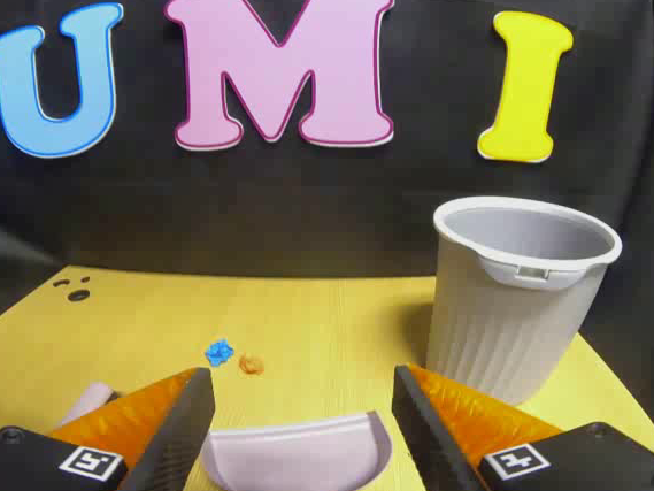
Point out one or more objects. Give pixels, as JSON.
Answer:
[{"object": "dustpan", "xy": [301, 469]}, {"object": "trash", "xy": [221, 354]}, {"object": "garbage bin", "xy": [522, 297]}]

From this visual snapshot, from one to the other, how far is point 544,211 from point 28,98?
2.718 feet

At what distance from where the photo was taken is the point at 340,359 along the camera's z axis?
0.528 m

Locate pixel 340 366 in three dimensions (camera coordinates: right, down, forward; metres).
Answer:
(0.022, 0.200, 0.512)

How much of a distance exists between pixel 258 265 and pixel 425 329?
333mm

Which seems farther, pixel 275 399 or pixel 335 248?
pixel 335 248

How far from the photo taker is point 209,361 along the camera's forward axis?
504mm

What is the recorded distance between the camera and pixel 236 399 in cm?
43.7

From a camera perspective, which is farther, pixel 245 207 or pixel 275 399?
pixel 245 207

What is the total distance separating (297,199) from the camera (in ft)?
1.987

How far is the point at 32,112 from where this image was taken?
0.447 m

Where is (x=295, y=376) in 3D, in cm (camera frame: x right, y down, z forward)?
(-4.1, 21.1, 48.9)

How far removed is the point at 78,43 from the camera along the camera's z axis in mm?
399

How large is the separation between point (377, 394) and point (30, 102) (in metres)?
0.766

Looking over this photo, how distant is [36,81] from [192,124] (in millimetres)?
318

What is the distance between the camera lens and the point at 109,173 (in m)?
0.550

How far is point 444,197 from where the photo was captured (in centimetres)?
61.6
